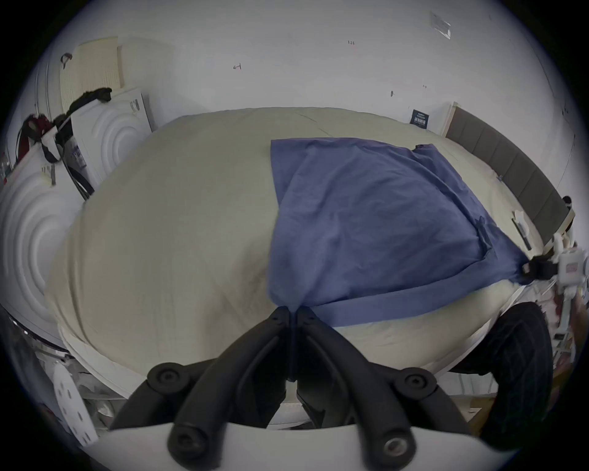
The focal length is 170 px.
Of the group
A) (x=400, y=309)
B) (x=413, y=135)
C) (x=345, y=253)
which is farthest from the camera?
(x=413, y=135)

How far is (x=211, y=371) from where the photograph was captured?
0.047m

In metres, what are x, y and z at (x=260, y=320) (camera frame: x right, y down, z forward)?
(-0.037, 0.091, 0.171)

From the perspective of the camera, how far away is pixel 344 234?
0.232 m

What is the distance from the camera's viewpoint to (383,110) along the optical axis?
0.876 m

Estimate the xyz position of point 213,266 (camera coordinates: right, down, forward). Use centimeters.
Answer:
(-10.6, 3.8, 20.7)

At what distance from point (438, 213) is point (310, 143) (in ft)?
1.085

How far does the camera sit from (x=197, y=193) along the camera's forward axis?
0.293 m

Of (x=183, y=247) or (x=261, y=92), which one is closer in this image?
(x=183, y=247)

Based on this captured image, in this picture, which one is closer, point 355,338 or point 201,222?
point 355,338

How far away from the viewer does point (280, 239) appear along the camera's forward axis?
219 mm

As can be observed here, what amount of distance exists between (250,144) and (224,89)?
2.440 ft

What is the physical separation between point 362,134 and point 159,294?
706mm

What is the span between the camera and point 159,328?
14.9 centimetres

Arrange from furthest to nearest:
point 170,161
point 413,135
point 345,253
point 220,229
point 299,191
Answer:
point 413,135, point 170,161, point 299,191, point 220,229, point 345,253

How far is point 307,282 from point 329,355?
11.6 centimetres

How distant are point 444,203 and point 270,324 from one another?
43.5 cm

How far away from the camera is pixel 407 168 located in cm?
36.7

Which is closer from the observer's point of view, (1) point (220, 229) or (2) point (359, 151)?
(1) point (220, 229)

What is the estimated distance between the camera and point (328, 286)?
0.183 metres

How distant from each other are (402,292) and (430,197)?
0.267 metres

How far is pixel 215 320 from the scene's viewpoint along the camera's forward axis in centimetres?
16.6

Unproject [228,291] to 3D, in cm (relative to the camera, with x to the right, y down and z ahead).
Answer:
(-7.8, 6.5, 18.8)
